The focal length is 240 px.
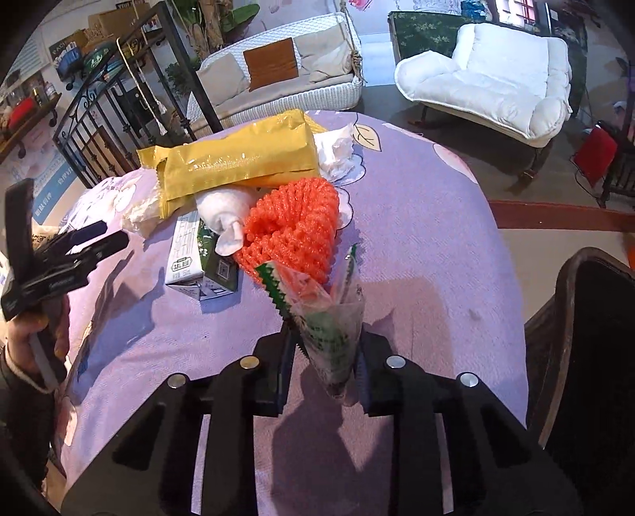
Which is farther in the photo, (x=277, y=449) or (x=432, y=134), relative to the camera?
(x=432, y=134)

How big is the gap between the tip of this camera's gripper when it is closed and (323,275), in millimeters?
28

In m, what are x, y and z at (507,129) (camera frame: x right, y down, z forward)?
(0.661, -0.453, 0.590)

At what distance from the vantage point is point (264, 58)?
1.21m

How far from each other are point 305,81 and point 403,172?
4.085 ft

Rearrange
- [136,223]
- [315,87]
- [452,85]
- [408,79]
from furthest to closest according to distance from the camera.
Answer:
[315,87], [408,79], [452,85], [136,223]

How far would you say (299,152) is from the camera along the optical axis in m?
0.17

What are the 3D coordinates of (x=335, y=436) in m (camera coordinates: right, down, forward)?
(0.007, 0.089, 0.098)

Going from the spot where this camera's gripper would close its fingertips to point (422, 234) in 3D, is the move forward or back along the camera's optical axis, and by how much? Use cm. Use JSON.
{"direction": "forward", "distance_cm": 2.4}

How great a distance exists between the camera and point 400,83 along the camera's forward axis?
2.684 ft

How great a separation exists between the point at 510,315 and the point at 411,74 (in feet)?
3.57

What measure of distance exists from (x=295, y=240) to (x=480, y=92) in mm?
1023

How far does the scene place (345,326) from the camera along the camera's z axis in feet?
0.28

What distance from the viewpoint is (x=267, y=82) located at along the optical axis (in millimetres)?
1299

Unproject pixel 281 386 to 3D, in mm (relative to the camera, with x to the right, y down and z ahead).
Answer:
(-13, 41, 70)

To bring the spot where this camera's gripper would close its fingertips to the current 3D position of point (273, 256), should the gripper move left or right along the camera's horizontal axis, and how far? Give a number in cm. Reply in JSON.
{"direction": "left", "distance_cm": 2.7}

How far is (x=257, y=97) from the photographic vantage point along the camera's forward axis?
1.14 m

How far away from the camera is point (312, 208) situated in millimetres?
143

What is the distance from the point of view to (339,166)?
19.5 centimetres

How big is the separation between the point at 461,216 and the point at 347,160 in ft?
0.34

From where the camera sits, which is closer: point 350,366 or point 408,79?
point 350,366

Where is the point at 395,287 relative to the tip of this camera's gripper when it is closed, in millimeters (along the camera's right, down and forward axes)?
(42, -19, 9)

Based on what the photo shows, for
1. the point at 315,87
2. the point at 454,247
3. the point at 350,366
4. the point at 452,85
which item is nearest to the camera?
the point at 350,366

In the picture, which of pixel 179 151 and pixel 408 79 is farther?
pixel 408 79

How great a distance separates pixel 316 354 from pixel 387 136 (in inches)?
8.66

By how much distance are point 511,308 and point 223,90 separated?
1876 millimetres

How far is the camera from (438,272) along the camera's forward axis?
0.14 meters
